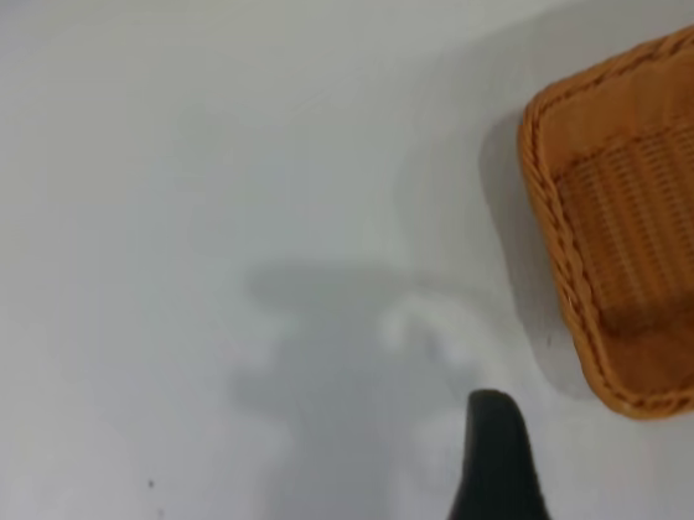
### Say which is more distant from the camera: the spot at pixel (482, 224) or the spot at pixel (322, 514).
spot at pixel (482, 224)

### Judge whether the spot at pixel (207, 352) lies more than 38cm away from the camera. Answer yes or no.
yes

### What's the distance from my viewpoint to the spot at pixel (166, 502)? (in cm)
51.6

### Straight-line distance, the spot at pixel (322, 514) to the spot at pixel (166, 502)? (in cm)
45.2

